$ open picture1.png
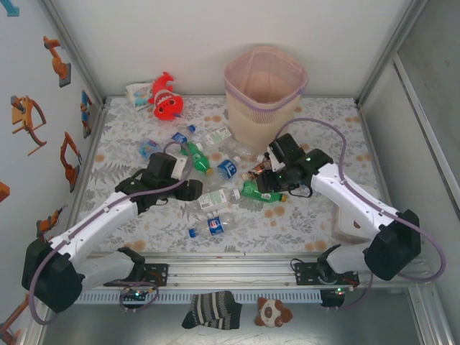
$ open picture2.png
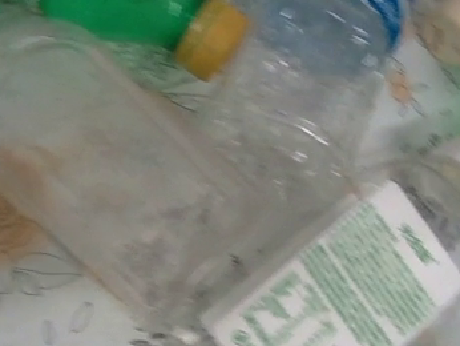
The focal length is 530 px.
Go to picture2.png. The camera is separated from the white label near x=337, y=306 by 190 millimetres.
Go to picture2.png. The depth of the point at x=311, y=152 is 193 millimetres.
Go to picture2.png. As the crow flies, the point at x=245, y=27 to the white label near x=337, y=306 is 110 millimetres.
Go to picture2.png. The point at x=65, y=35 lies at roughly 174 millimetres from the camera.
